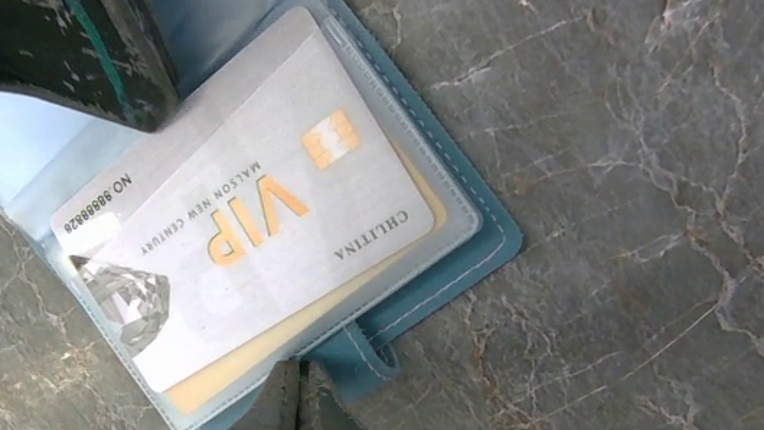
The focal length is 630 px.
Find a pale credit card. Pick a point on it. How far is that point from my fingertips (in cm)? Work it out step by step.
Where the fingertips would meet: at (298, 372), depth ≈ 15.0 cm
Pale credit card: at (284, 205), depth ≈ 13.8 cm
Forward = object depth - fingertip depth = 13.8 - 15.0 = -1.2 cm
Right of the fingertips ≈ -0.3 cm
Down from the fingertips ≈ -3.8 cm
Total distance = √(forward² + right² + down²) = √((-1.2)² + (-0.3)² + (-3.8)²) = 4.0 cm
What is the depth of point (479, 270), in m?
0.143
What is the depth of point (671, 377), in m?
0.142
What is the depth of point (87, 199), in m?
0.154
